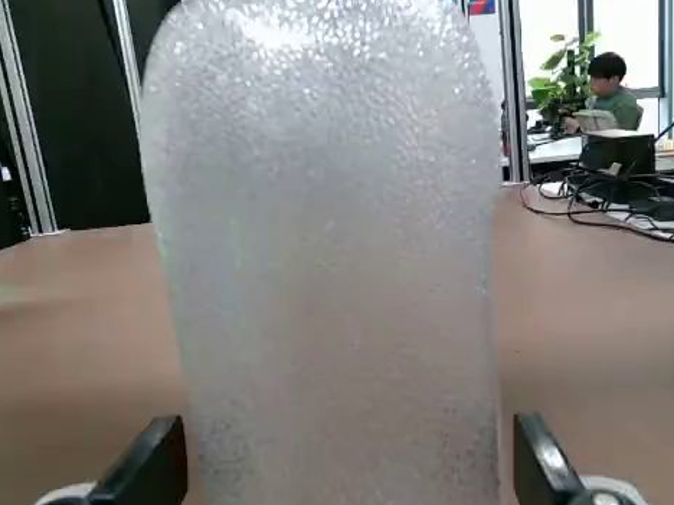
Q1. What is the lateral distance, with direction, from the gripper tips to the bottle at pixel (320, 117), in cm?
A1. left: 0.3

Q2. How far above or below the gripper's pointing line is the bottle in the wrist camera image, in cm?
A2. up: 8.1

